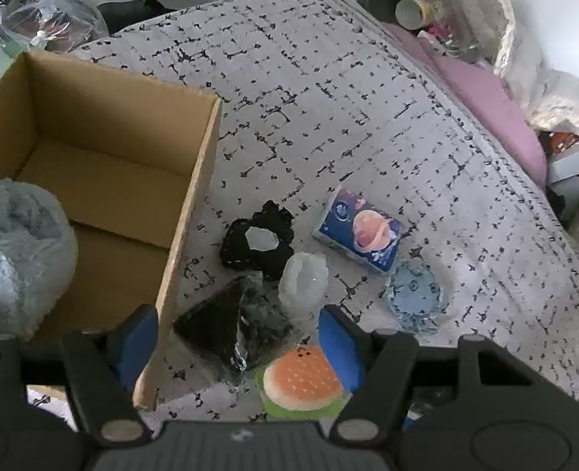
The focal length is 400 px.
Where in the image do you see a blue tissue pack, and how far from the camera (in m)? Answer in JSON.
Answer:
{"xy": [359, 229], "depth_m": 0.340}

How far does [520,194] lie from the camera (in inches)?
19.04

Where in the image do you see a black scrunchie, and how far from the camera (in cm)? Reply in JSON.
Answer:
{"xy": [259, 239], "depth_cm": 30.4}

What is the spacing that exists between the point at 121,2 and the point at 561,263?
1203mm

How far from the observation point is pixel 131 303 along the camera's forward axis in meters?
0.26

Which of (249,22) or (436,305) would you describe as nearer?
(436,305)

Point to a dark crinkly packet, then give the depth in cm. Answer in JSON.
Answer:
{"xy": [241, 327], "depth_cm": 26.5}

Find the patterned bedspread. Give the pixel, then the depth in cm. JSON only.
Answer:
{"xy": [352, 94], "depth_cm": 44.2}

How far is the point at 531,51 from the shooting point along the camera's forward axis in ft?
2.11

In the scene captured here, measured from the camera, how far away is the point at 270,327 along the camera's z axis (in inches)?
10.64

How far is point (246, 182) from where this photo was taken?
1.137ft

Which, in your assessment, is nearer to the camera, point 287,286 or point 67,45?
point 287,286

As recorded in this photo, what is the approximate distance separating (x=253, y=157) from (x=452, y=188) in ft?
0.77

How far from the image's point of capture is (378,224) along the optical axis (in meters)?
0.35

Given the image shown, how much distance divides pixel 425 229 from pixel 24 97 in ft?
1.25

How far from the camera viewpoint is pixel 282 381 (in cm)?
25.1

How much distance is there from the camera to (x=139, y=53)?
35.6 centimetres

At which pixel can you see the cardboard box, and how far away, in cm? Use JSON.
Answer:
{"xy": [116, 159], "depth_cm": 30.1}

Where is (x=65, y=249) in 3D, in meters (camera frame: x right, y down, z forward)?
(-0.127, 0.009, 0.204)

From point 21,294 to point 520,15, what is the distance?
1.08 meters

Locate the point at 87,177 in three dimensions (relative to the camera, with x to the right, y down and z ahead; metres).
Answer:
(-0.158, -0.045, 0.285)

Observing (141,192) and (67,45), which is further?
(67,45)
